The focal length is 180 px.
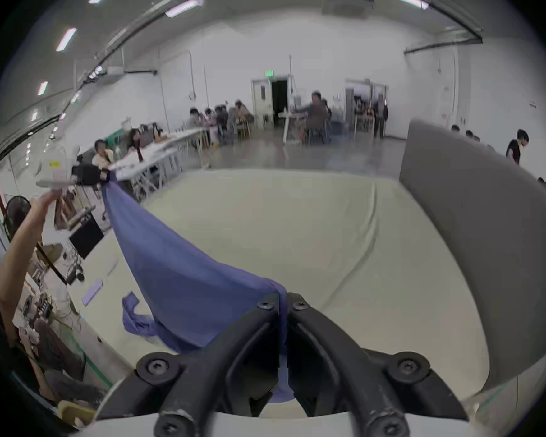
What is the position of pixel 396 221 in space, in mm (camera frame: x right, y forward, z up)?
(628, 752, -17)

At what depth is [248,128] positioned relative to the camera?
499.7 cm

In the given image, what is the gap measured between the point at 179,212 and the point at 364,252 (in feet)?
3.267

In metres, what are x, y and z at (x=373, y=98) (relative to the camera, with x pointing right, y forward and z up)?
(3.693, 4.893, 4.507)

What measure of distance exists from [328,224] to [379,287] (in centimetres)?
37.1

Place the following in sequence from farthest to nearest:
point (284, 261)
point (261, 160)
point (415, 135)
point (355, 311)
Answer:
1. point (261, 160)
2. point (415, 135)
3. point (284, 261)
4. point (355, 311)

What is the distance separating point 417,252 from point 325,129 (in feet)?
12.989

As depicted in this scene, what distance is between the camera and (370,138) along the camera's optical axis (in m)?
5.169

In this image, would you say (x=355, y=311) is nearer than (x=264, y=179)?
Yes

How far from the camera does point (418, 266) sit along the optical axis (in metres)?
0.521

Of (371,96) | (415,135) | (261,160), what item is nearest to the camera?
(415,135)

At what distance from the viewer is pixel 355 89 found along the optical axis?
4.877m

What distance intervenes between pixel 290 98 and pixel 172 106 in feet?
17.830

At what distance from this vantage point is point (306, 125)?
3776 mm

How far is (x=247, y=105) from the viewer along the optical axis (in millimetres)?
6031

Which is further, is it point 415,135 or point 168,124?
point 168,124

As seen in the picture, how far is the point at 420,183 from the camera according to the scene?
0.830 metres

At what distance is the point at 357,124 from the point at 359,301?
717.7 centimetres

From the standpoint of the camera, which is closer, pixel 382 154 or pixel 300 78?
pixel 382 154

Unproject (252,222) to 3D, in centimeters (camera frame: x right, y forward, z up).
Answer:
(-10.0, 84.0, -1.8)

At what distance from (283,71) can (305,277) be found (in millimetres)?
7124

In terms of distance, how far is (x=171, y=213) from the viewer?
38.28 inches

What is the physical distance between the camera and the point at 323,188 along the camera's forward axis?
107.3cm
